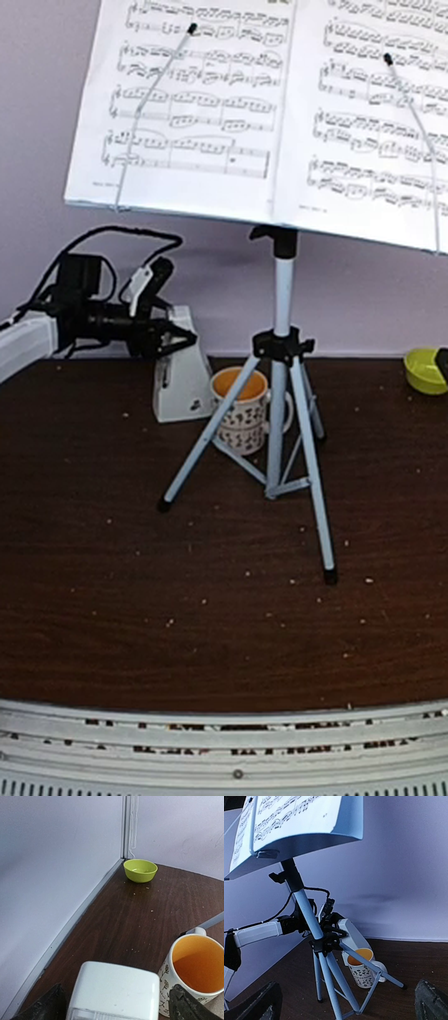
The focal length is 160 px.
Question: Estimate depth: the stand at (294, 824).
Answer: 111 mm.

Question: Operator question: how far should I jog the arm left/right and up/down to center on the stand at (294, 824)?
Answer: 43 mm to the left and 103 mm up.

